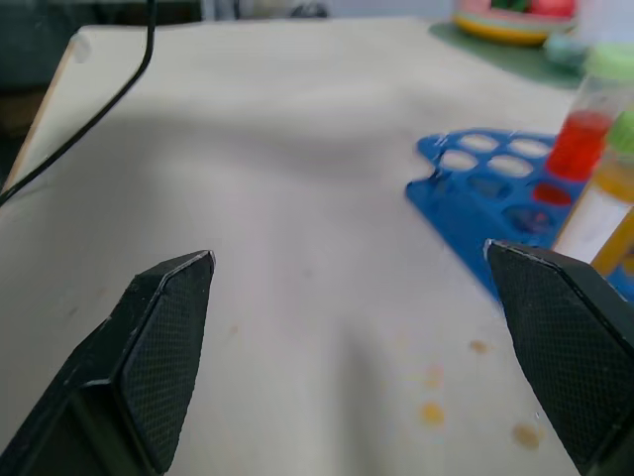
The spot at (587, 97) has a depth from the camera of 9in.
The direct distance between the spot at (369, 197) and the spot at (456, 393) works out to 6in.
The spot at (369, 197) sits 12in from the camera.
The range from the camera to the spot at (210, 237) is 10in.
Comparing the spot at (353, 311) and the spot at (560, 178), the smaller distance from the camera belongs to the spot at (353, 311).
From where the picture was taken, the spot at (476, 132) is about 12in away.
